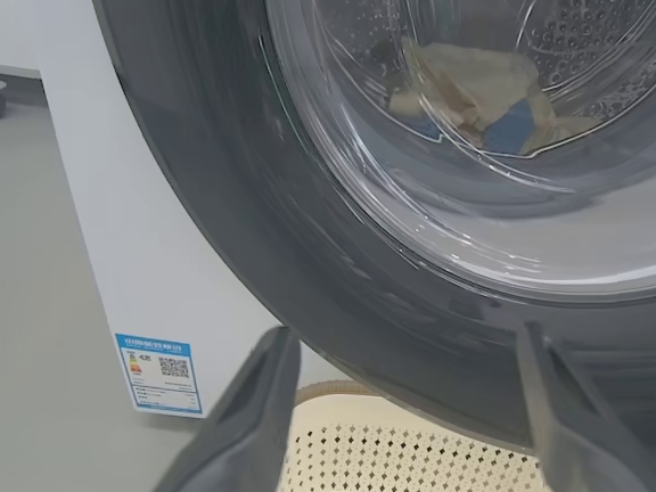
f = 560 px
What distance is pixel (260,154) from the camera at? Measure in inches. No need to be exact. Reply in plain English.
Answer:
The camera is 13 in from pixel (260,154).
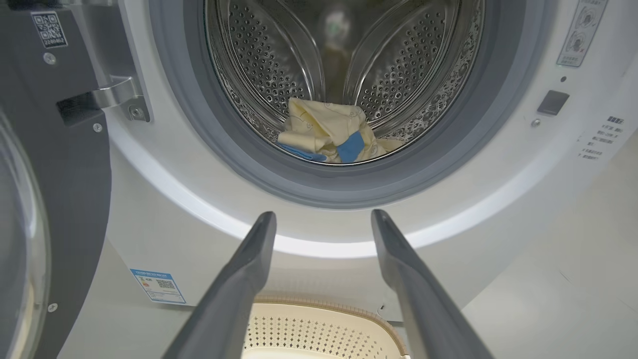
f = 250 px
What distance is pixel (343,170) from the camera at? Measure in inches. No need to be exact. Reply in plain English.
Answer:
The camera is 13 in from pixel (343,170).
